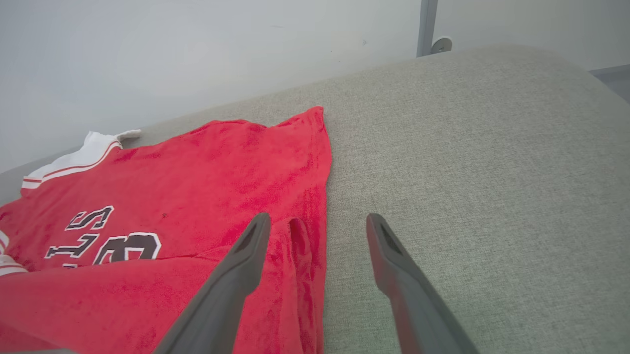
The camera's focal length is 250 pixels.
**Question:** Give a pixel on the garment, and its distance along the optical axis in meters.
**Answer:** x=195, y=197, 0.236 m

